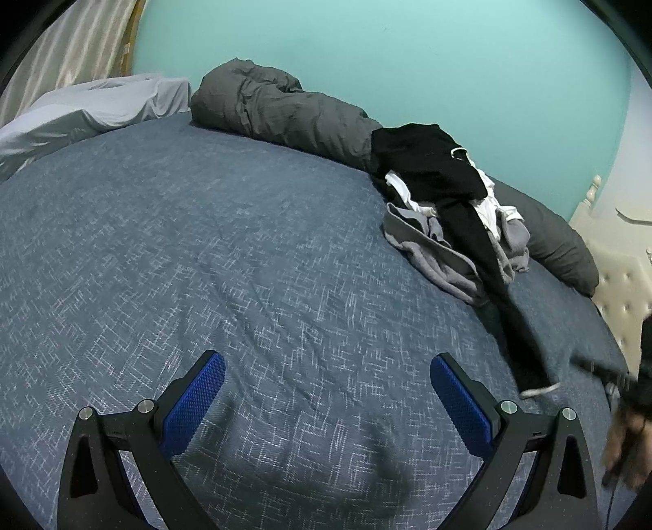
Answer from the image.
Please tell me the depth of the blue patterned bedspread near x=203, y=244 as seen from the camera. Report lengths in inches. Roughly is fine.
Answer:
10 in, roughly.
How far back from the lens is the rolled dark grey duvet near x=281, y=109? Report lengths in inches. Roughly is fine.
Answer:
Depth: 22 in.
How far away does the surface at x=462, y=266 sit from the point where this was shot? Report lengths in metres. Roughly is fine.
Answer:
About 0.34 m.
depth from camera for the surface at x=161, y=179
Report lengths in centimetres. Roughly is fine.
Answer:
Around 33 cm.
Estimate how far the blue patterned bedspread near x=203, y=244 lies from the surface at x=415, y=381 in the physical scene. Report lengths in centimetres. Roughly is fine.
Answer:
roughly 26 cm
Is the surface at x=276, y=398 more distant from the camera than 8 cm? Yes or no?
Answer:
yes
